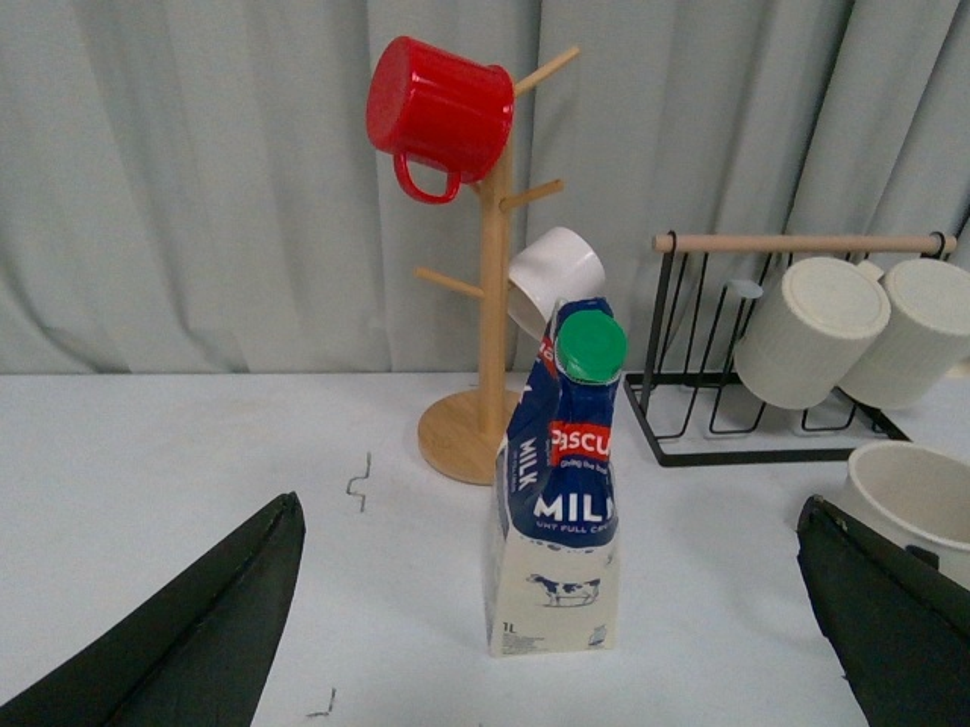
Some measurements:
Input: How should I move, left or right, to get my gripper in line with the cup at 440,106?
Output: Left.
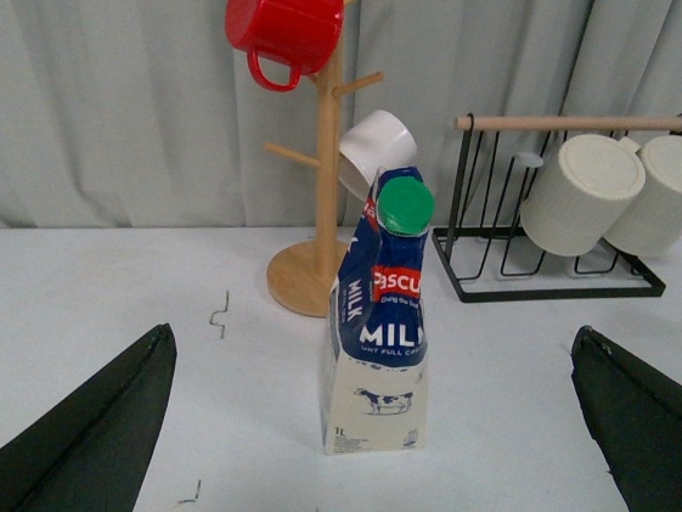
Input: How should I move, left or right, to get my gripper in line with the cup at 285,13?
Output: Left.
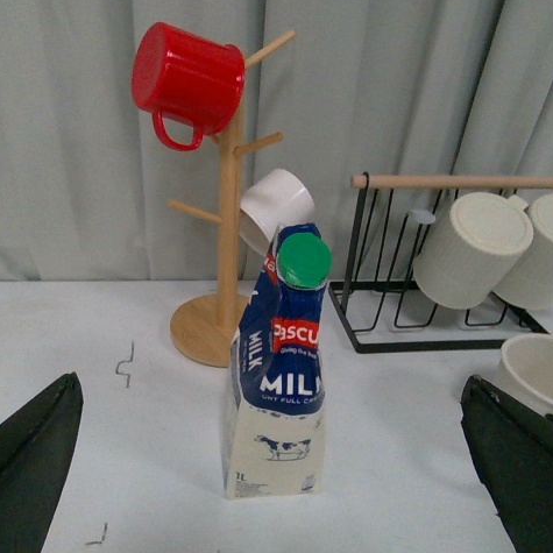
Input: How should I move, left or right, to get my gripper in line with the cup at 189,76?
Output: Left.
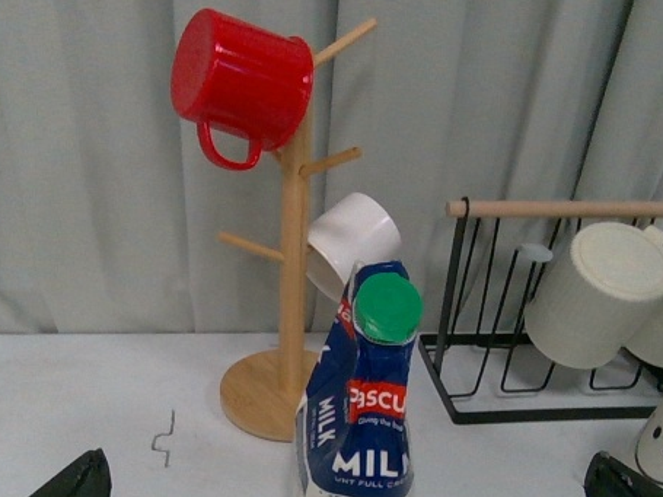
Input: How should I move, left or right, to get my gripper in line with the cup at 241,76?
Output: Left.
